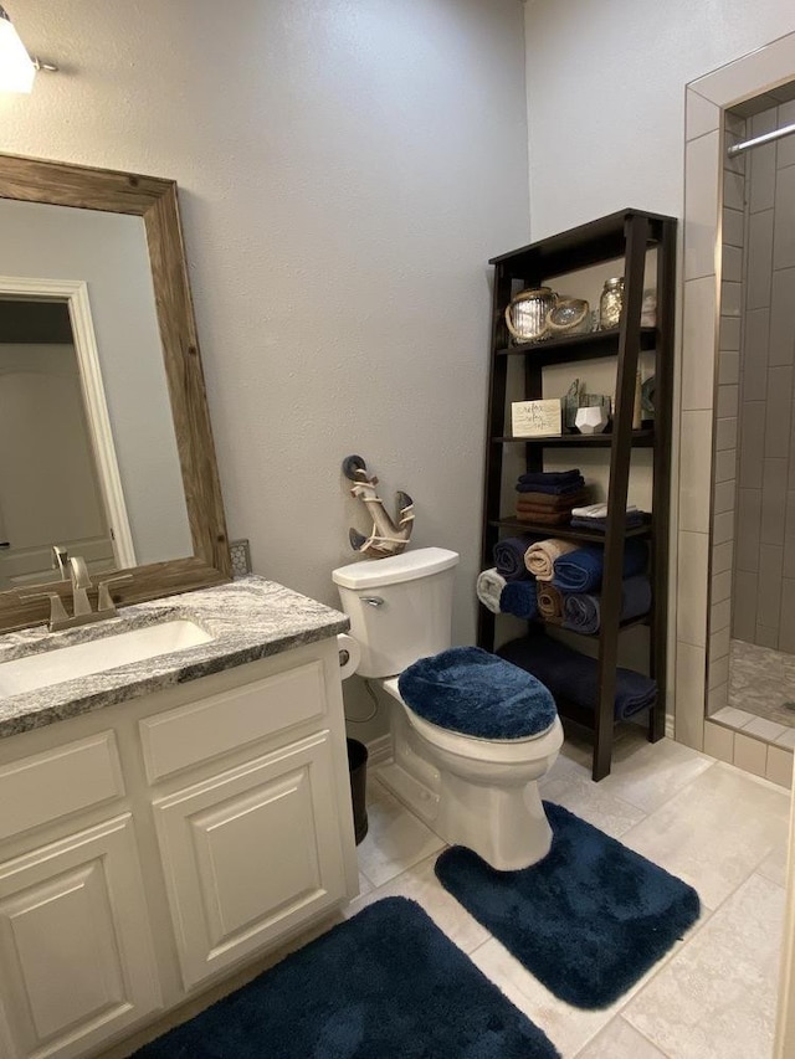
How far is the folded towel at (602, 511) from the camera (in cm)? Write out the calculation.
Edge pixels: (572, 512), (637, 507)
Actual span ~ 21.9 cm
Span in the image = sqrt((637 - 572)**2 + (512 - 507)**2) = 65 px
Focal length ~ 570 px
Distance = focal length * actual span / span in the image = 570 * 21.9 / 65 = 192.0 cm
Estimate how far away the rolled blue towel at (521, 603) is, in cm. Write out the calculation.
Edge pixels: (518, 580), (518, 619)
Actual span ~ 13.9 cm
Span in the image = 619 - 580 = 39 px
Distance = focal length * actual span / span in the image = 570 * 13.9 / 39 = 203.2 cm
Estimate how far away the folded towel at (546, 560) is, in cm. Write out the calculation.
Edge pixels: (566, 541), (536, 581)
Actual span ~ 17.4 cm
Span in the image = sqrt((566 - 536)**2 + (581 - 541)**2) = 50 px
Distance = focal length * actual span / span in the image = 570 * 17.4 / 50 = 198.4 cm
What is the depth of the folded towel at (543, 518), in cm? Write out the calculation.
Edge pixels: (516, 518), (568, 519)
Actual span ~ 18.8 cm
Span in the image = sqrt((568 - 516)**2 + (519 - 518)**2) = 52 px
Distance = focal length * actual span / span in the image = 570 * 18.8 / 52 = 206.1 cm
